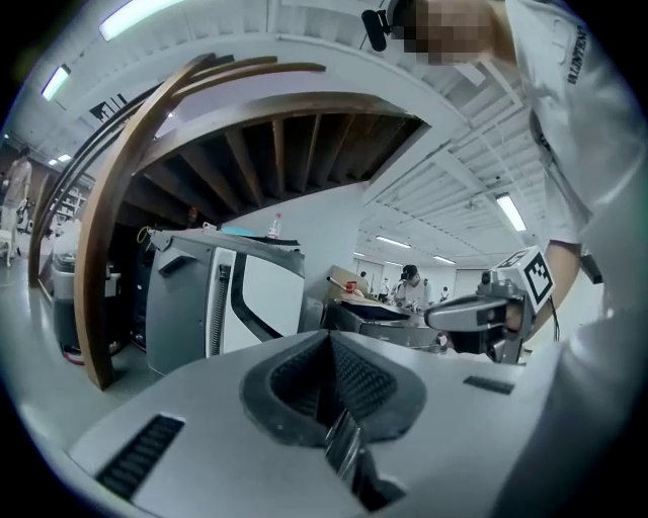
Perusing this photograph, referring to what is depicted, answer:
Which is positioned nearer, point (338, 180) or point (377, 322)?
point (377, 322)

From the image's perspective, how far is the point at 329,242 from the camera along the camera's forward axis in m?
1.985

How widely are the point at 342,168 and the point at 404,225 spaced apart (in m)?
2.470

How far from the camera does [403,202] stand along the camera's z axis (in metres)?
2.612

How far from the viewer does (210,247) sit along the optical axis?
0.441 metres

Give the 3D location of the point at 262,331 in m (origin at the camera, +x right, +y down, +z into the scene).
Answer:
(-0.236, 0.268, 0.498)

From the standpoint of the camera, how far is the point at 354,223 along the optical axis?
6.950 ft

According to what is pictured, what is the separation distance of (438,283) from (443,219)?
360.7cm

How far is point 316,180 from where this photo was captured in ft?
5.679

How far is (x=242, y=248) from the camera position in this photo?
49.3cm

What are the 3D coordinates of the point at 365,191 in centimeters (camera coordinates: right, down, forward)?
(56.4, -100.4, 216.4)

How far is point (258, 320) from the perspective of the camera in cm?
49.5

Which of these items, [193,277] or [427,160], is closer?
[193,277]

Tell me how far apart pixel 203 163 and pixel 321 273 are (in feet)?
5.389

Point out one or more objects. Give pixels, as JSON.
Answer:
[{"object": "wooden staircase", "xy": [95, 243]}]

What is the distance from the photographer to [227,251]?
0.463m

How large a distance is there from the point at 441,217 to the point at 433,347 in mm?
3004

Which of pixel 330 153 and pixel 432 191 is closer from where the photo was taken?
pixel 330 153
